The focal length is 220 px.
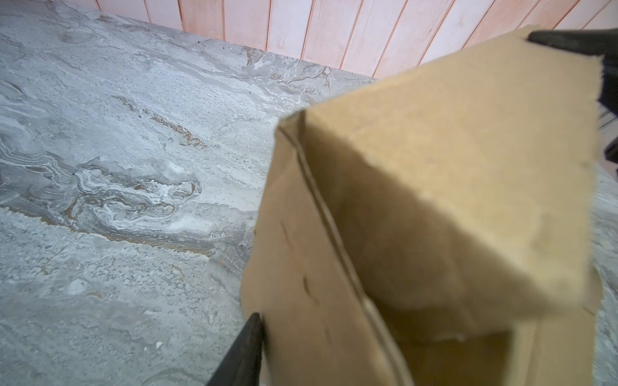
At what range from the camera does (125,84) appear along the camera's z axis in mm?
263

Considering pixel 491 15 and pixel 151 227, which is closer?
pixel 151 227

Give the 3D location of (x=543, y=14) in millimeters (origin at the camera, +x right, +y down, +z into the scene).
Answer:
(406, -292, 366)

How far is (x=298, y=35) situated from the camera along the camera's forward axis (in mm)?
374

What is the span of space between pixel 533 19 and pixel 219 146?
1.826ft

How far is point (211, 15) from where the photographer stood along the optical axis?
1.145ft

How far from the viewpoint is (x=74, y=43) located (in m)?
0.28

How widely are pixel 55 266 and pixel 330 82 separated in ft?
1.30

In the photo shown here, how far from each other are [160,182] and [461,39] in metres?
0.52

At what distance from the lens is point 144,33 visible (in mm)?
326

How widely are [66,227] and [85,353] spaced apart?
0.09 m

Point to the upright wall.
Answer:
(451,200)

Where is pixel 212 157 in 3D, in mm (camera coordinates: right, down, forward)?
(-98, -42, 237)

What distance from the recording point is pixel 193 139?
244 mm

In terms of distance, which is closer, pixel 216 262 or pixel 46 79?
pixel 216 262

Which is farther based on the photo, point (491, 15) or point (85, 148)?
point (491, 15)

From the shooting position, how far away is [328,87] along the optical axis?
36.6cm

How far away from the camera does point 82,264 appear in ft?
0.53
